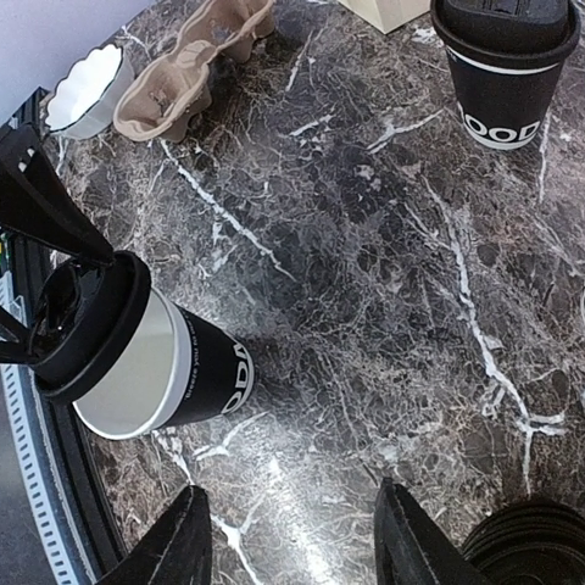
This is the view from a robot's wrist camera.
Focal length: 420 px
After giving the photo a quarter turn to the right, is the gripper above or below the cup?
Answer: Above.
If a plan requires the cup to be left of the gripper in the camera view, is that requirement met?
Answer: No.
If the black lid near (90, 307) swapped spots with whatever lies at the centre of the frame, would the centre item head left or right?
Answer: Left.
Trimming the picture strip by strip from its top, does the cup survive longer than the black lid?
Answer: No.
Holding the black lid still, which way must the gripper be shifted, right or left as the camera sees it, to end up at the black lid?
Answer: Left.
